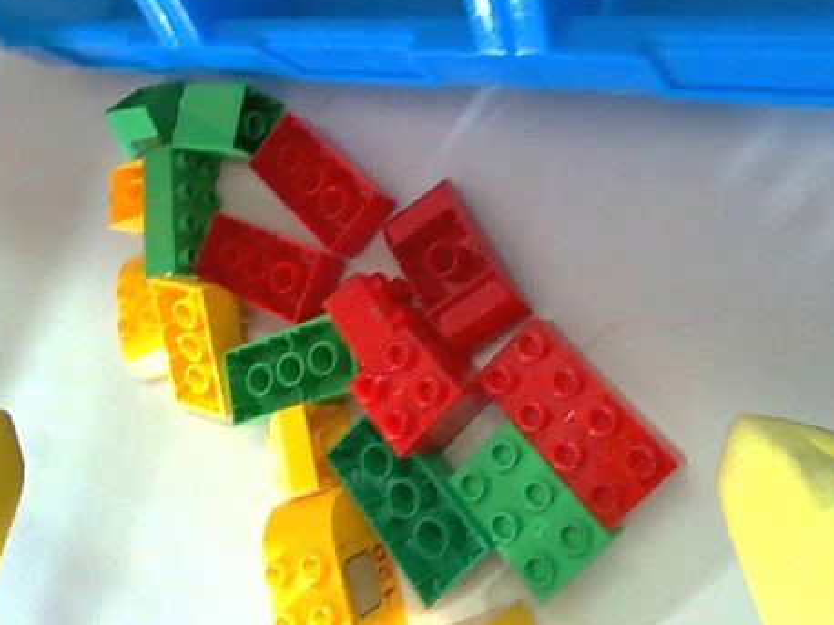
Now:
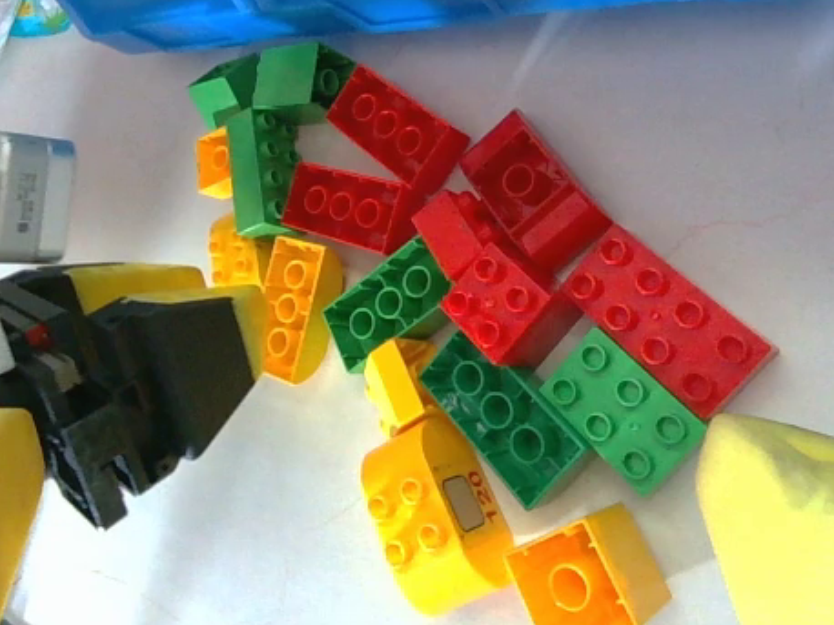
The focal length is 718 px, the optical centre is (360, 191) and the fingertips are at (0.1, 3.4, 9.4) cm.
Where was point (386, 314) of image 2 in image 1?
[287, 380]
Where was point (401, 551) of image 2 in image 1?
[290, 624]
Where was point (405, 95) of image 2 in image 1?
[332, 152]
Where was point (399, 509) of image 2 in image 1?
[296, 580]
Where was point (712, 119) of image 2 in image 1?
[639, 213]
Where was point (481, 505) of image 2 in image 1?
[381, 583]
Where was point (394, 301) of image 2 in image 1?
[296, 369]
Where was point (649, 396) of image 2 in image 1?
[556, 501]
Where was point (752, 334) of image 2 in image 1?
[661, 448]
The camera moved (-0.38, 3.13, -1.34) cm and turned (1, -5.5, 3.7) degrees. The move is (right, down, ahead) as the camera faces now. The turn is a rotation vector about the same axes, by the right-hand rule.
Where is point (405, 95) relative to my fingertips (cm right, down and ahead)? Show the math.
Match in image 1: (332, 152)
Lens distortion: small
Corrected for the turn = (332, 152) rotated by (-1, 5.5, -3.7) degrees = (399, 164)
Disparity in y = 164 - 95 = 69 px
Pixels from centre = 164 - 191 = -27 px
Depth = (focal length * move down - pixels from centre * move ahead) / disparity = (718 * 3.13 - (-27) * (-1.34)) / 69 = (2247.34 - 36.18) / 69 = 2211.16 / 69 = 32.0 cm
Right of the camera = (x - centre x) * depth / focal length = (405 - 360) * 32.0 / 718 = 2.0 cm
Down from the camera = (y - centre y) * depth / focal length = (95 - 191) * 32.0 / 718 = -4.3 cm
From the fingertips = (right, down, depth) - fingertips = (2.0, -4.3, 32.0) - (0.1, 3.4, 9.4) = (1.9, -7.7, 22.6) cm
Between the fingers? no
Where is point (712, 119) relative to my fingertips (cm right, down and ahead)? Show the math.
Match in image 1: (639, 213)
Lens distortion: small
Corrected for the turn = (639, 213) rotated by (-1, 5.5, -3.7) degrees = (723, 206)
Disparity in y = 206 - 119 = 87 px
Pixels from centre = 206 - 191 = 15 px
Depth = (focal length * move down - pixels from centre * move ahead) / disparity = (718 * 3.13 - 15 * (-1.34)) / 87 = (2247.34 - (-20.1)) / 87 = 2267.44 / 87 = 26.1 cm
Right of the camera = (x - centre x) * depth / focal length = (712 - 360) * 26.1 / 718 = 12.8 cm
Down from the camera = (y - centre y) * depth / focal length = (119 - 191) * 26.1 / 718 = -2.6 cm
From the fingertips = (right, down, depth) - fingertips = (12.8, -2.6, 26.1) - (0.1, 3.4, 9.4) = (12.7, -6.0, 16.7) cm
Between the fingers? no
